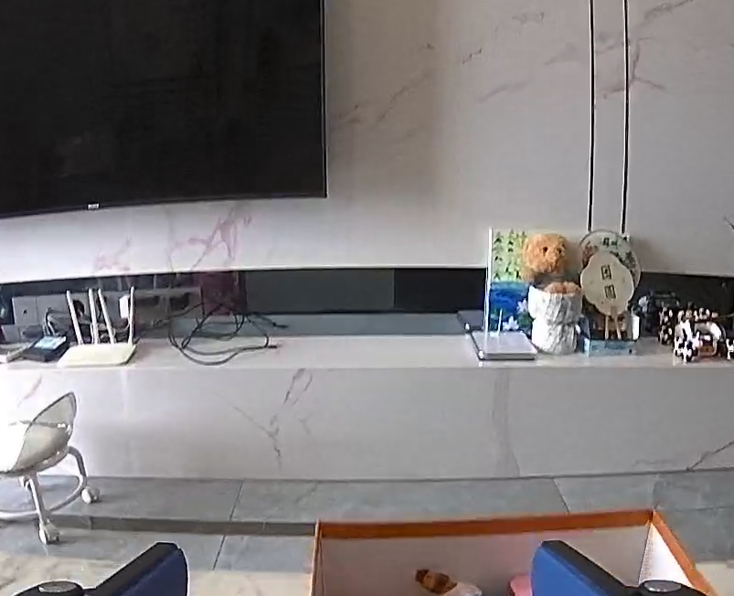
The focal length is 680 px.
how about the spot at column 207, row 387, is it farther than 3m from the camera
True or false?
false

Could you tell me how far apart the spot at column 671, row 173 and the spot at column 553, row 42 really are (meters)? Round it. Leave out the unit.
0.5

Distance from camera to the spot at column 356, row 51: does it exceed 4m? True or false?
false

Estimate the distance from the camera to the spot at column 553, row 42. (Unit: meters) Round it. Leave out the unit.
1.7

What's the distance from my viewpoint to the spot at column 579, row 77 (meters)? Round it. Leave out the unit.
1.7

